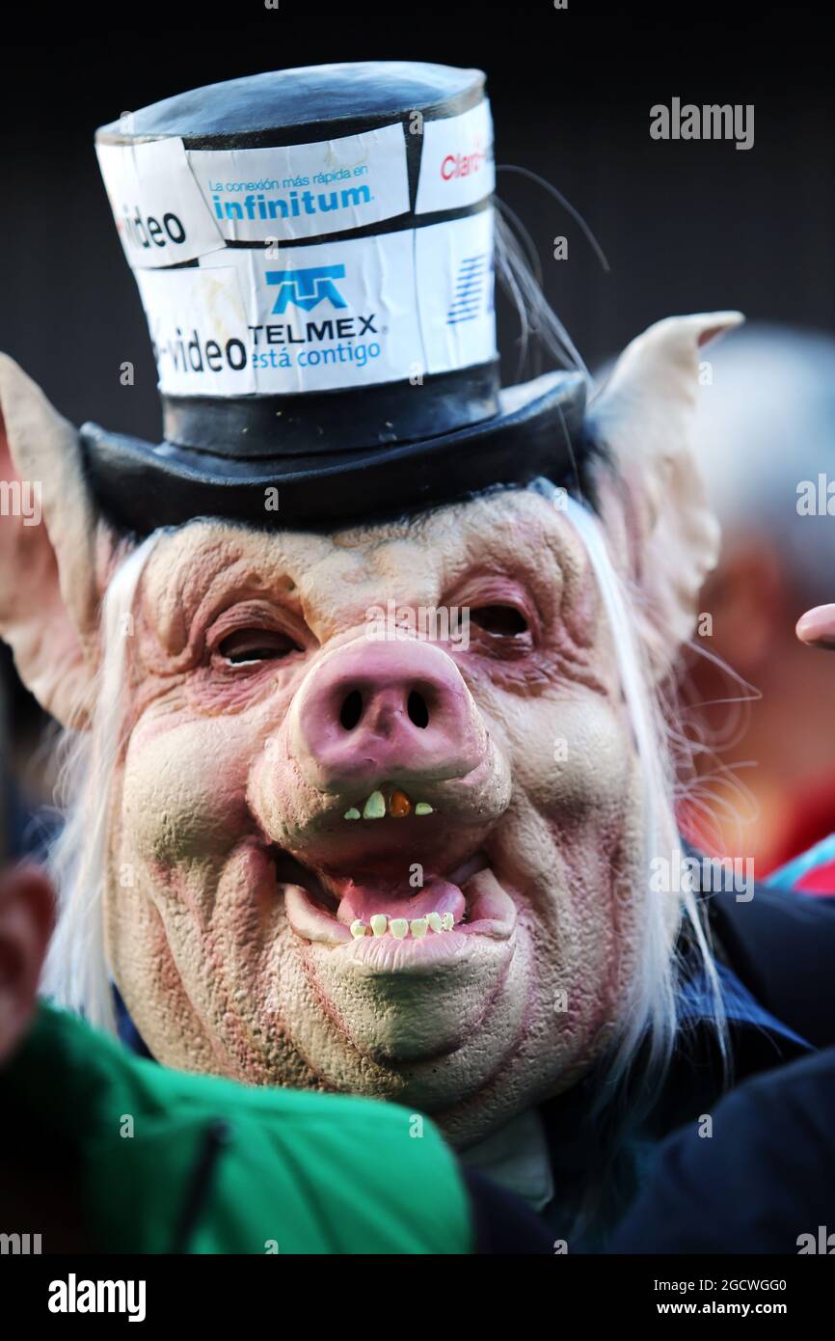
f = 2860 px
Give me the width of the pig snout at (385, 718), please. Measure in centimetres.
8.2 centimetres
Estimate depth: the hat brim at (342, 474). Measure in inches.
52.2 inches
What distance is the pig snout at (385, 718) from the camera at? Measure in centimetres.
124.5 centimetres
